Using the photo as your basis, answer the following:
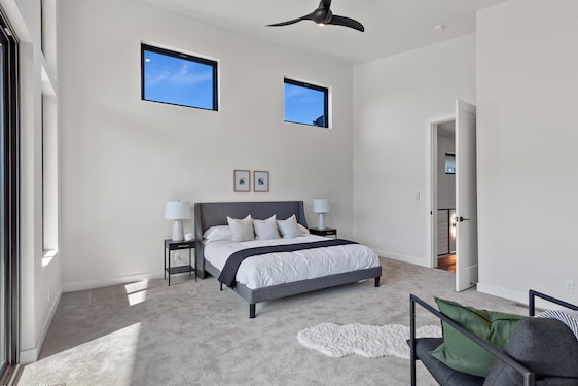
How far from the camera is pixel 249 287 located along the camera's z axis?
130 inches

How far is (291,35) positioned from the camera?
5.25 m

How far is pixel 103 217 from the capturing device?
13.8 feet

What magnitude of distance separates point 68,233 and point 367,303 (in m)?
3.71

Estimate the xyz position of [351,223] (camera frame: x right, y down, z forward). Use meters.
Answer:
(1.28, 0.63, 6.65)

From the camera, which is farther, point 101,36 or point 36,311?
point 101,36

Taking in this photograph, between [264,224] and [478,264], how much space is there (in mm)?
2938

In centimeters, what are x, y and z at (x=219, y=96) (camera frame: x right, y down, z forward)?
(-110, -153, 508)

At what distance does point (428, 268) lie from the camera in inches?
209

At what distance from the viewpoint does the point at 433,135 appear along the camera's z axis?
5398 mm

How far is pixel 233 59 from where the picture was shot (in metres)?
5.19

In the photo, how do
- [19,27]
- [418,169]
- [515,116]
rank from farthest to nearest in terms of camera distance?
[418,169]
[515,116]
[19,27]

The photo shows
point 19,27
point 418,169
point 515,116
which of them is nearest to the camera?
point 19,27

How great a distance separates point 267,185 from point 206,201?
3.71 feet

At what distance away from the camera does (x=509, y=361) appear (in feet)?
3.31

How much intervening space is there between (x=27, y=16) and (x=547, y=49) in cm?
499

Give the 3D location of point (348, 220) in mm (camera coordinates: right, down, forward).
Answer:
(1207, 565, 6608)

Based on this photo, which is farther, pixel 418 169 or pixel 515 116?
pixel 418 169

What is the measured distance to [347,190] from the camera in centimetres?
661

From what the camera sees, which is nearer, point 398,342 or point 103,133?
point 398,342

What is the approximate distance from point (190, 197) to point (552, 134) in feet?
15.2

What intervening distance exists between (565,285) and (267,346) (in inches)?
129

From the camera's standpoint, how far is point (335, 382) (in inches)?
85.2
